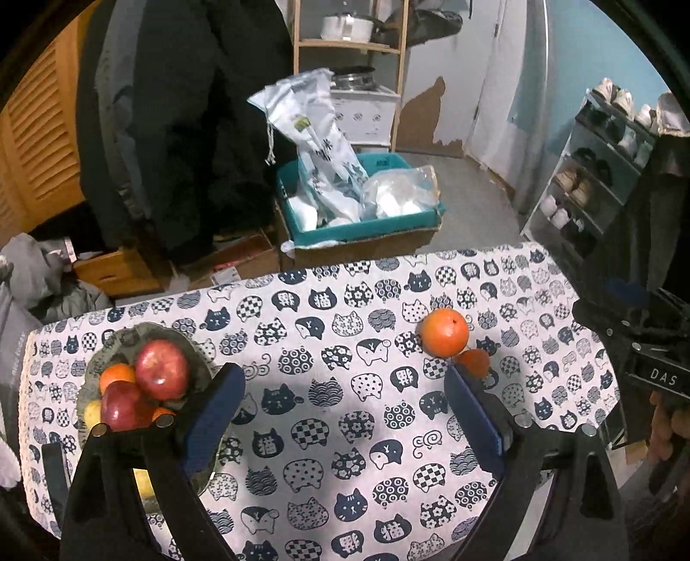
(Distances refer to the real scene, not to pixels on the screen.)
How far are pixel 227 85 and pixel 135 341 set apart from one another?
1.552 feet

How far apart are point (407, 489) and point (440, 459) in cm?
5.5

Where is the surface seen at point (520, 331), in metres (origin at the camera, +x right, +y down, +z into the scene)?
(0.298, 0.068, 0.370)

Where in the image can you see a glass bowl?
[196,358]

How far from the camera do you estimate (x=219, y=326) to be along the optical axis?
1.074 feet

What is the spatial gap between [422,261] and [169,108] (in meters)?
0.51

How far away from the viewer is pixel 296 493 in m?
0.21

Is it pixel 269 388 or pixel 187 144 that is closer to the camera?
pixel 269 388

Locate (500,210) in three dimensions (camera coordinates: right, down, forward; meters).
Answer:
(0.902, -0.462, 1.271)

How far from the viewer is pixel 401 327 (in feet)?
1.18

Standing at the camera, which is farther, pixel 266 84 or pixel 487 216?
pixel 487 216

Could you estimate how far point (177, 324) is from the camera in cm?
32.3

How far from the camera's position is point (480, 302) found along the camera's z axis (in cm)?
39.7

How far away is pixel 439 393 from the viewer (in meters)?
0.31

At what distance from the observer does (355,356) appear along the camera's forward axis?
0.32 metres

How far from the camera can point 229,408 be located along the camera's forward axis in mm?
90

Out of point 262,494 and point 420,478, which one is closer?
point 262,494

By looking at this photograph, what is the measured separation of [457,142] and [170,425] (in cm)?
205.6
